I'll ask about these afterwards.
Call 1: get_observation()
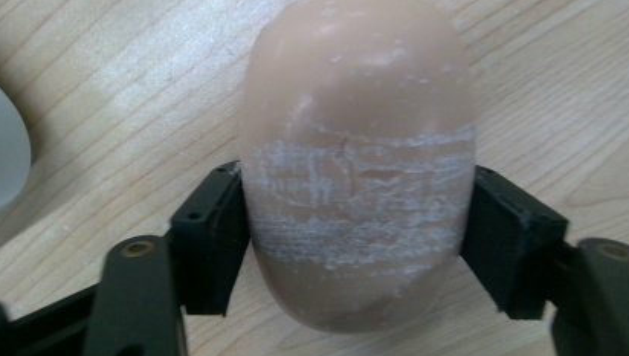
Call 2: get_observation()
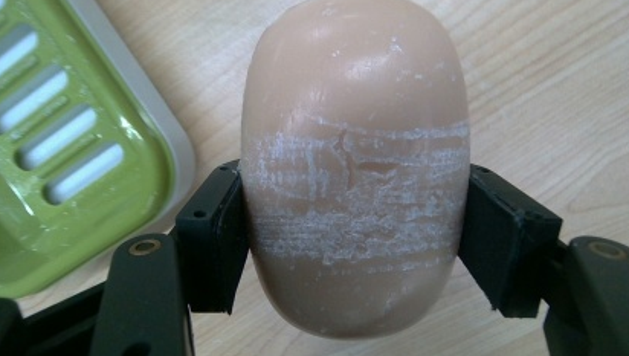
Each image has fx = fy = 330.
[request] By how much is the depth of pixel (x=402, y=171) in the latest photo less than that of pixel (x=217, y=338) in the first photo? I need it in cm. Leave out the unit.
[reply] 4.9
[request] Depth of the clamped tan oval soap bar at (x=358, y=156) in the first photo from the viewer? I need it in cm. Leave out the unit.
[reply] 7.0
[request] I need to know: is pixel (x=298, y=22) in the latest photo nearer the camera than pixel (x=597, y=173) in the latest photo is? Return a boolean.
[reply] True
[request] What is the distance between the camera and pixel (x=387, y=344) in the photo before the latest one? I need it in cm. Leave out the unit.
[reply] 12.1
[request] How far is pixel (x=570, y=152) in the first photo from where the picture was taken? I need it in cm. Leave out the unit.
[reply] 9.8
